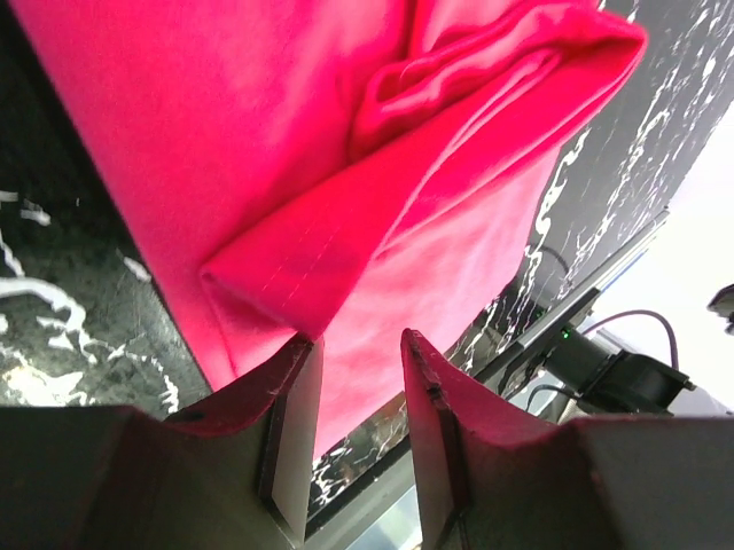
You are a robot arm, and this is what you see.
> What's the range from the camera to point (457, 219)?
6.8 inches.
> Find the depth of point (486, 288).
9.3 inches.
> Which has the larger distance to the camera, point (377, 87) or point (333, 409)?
Point (333, 409).
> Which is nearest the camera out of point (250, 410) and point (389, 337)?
Point (250, 410).
